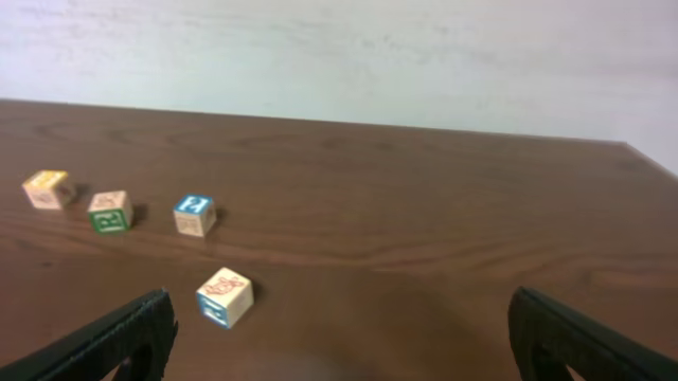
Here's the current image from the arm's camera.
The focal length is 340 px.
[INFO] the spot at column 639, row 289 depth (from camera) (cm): 33.3
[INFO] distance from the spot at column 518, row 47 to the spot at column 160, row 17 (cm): 58.8
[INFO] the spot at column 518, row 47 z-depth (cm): 55.5
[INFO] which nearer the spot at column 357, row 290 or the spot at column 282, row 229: spot at column 357, row 290
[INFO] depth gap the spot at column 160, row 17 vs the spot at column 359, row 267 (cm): 22.5
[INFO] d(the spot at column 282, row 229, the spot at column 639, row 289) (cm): 36.2
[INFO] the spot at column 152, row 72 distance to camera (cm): 60.7
